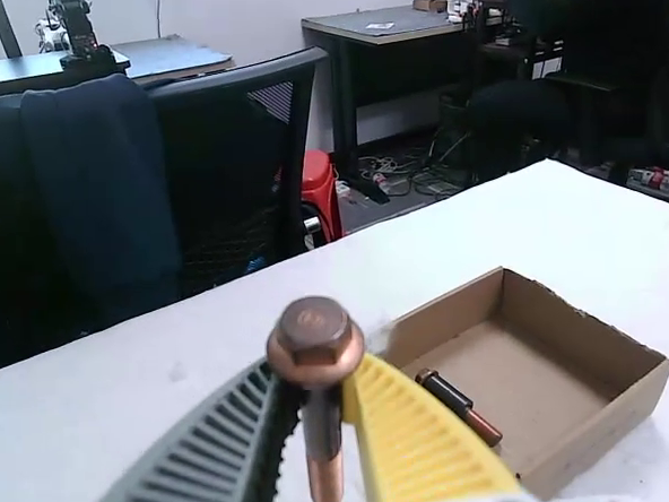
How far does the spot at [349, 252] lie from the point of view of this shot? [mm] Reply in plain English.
It's 702 millimeters away.

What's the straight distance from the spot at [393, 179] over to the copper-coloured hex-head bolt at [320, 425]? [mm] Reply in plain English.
My estimate is 2411 millimeters.

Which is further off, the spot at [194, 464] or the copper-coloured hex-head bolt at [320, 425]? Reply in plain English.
the copper-coloured hex-head bolt at [320, 425]

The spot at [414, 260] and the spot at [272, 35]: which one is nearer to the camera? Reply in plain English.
The spot at [414, 260], I think.

